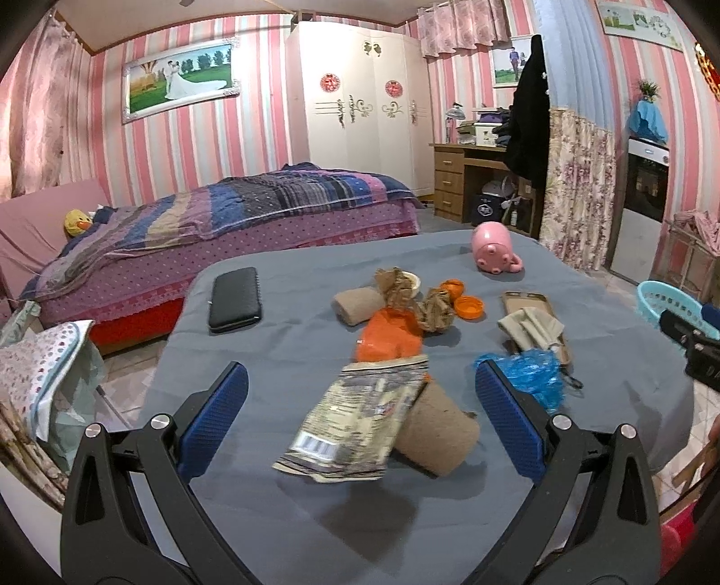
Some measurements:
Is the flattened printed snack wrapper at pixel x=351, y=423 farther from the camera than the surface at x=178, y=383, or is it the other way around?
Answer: surface at x=178, y=383
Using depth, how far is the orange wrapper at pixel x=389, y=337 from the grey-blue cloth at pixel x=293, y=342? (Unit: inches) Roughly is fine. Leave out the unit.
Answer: 5
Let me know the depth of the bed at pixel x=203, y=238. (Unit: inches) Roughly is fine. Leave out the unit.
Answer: 39
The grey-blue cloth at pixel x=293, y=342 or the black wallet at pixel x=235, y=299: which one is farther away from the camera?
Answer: black wallet
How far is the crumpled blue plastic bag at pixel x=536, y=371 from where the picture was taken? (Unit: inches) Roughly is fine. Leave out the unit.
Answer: 7
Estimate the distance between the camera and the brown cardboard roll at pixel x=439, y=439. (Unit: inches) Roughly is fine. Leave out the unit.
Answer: 6
